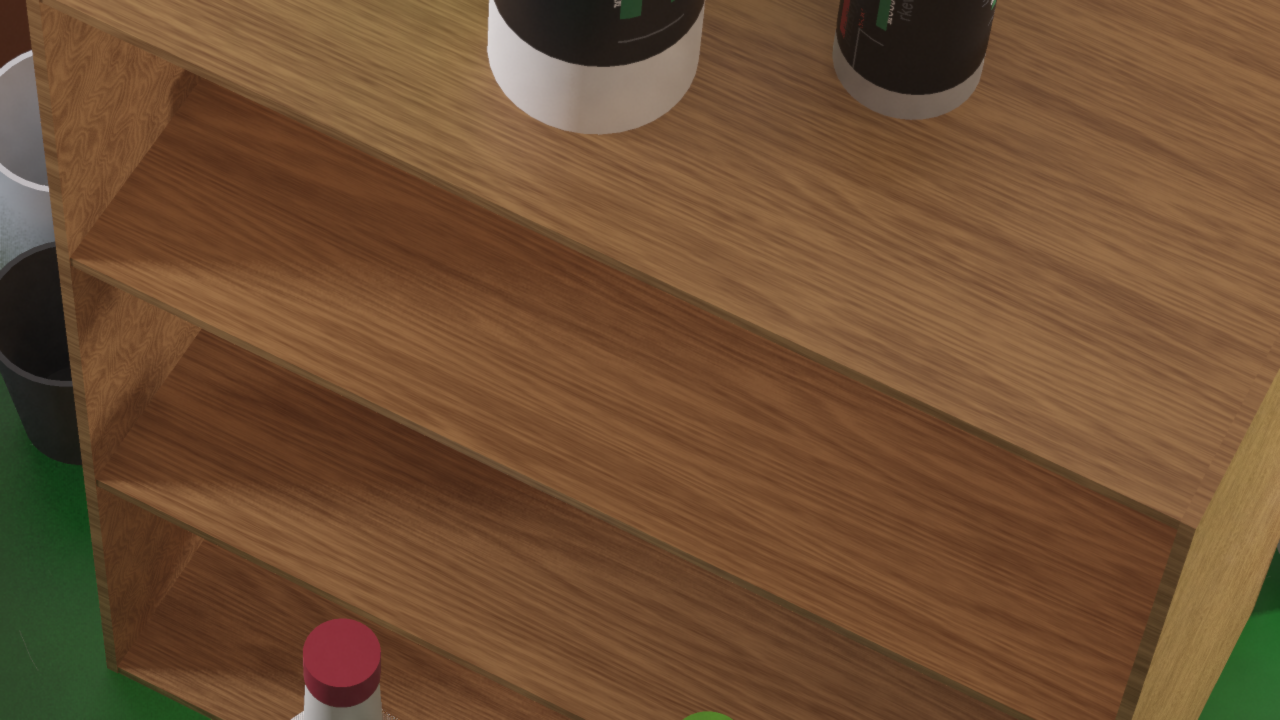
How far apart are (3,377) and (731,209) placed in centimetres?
58.6

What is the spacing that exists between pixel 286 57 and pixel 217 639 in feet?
1.693

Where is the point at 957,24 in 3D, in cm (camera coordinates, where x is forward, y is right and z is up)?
(140.1, 11.0, 11.6)

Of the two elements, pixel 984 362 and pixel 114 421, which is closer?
pixel 984 362

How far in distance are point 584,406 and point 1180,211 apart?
26.6 cm

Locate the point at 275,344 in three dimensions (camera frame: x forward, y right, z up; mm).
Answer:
(1581, -142, 6)

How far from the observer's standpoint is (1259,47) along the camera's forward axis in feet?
4.823

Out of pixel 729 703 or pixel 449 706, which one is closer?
pixel 729 703

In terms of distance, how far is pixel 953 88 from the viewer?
4.708 feet

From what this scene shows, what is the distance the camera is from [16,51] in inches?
99.10

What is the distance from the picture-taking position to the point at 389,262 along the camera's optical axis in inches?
63.18

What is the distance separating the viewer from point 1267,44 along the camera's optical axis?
1.471m

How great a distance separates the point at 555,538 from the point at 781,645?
0.108 m

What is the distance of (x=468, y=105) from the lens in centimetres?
143.7

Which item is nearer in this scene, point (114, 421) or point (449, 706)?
point (114, 421)

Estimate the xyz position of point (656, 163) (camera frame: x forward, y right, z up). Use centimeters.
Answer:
(142.8, 0.6, 6.9)

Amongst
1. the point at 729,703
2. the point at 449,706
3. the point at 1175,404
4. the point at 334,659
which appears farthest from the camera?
the point at 449,706

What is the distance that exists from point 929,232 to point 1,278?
623mm

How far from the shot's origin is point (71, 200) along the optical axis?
157.3 cm

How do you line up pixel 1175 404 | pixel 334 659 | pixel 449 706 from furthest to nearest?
pixel 449 706 > pixel 334 659 > pixel 1175 404

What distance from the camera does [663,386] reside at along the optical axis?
1581mm

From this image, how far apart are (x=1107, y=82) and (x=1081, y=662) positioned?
0.224m

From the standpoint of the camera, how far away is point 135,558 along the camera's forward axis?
1840 mm
